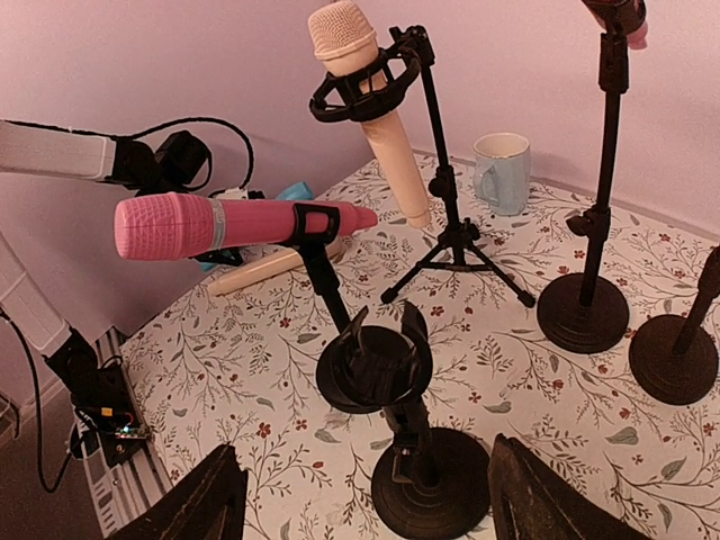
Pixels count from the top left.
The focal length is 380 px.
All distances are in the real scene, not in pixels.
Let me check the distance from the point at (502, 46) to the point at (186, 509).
26.6 in
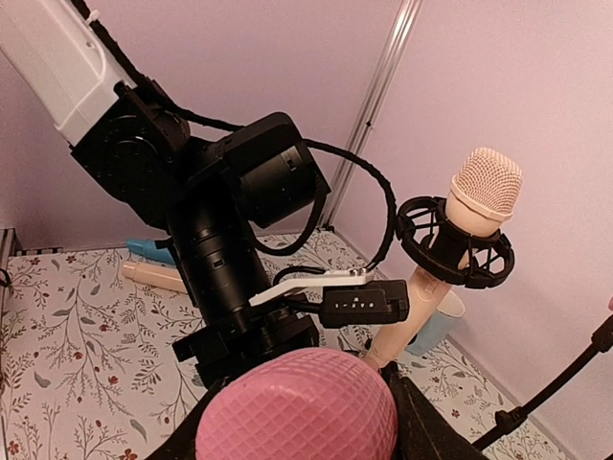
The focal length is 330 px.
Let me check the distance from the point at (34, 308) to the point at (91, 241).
8.9 in
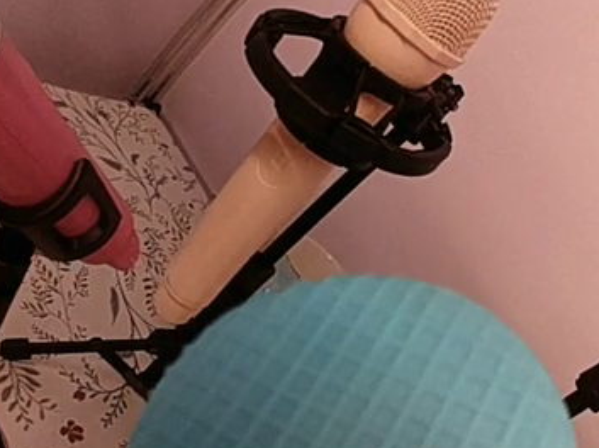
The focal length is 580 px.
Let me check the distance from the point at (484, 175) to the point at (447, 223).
2.5 in
